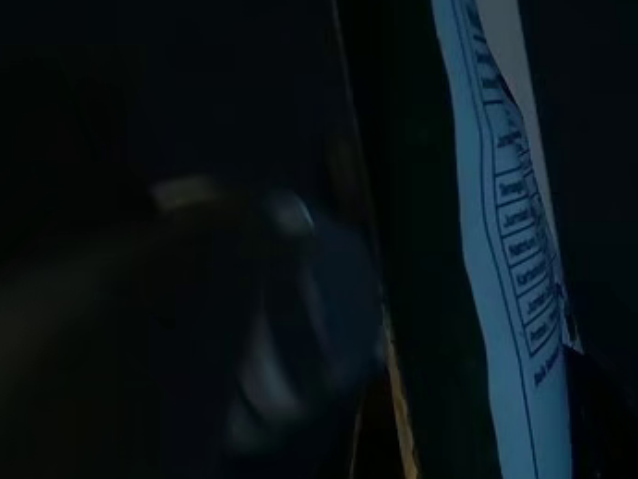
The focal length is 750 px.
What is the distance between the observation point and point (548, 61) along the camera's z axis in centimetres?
57.1

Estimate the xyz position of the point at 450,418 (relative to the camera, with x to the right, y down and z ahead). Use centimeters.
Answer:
(1.1, 1.5, 6.2)

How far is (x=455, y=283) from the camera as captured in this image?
6.3cm

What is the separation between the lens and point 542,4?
1.866 feet

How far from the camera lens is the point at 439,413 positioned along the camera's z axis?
0.062m

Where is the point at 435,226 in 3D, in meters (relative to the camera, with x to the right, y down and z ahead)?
(0.010, -0.001, 0.064)

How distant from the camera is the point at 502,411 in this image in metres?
0.062

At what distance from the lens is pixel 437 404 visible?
62mm

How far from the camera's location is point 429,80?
65 millimetres

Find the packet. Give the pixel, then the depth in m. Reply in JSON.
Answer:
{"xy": [450, 272], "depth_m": 0.063}

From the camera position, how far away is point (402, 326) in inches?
2.54
